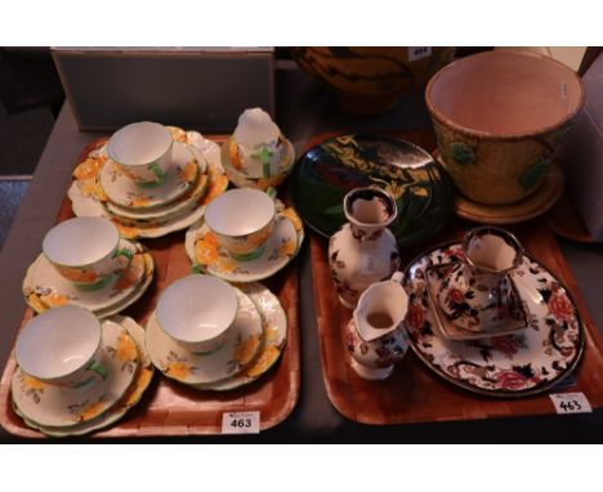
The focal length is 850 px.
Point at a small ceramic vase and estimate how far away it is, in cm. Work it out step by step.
Position in the image: (363, 244)
Opposite edges: (349, 308), (376, 188)
Apparent span = √((376 - 349)² + (308 - 188)²) = 123 px
Actual span ≈ 15.5 cm
Depth = focal length · actual span / apparent span = 850 · 15.5 / 123 = 107.1 cm
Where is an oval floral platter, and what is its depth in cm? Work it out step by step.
Position in the image: (505, 352)
Opposite edges: (409, 314), (581, 352)
Apparent span = √((581 - 409)² + (352 - 314)²) = 176 px
Actual span ≈ 22.5 cm
Depth = focal length · actual span / apparent span = 850 · 22.5 / 176 = 108.7 cm
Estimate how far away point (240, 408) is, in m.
1.068
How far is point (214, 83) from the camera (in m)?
1.367
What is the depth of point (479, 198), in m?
1.234
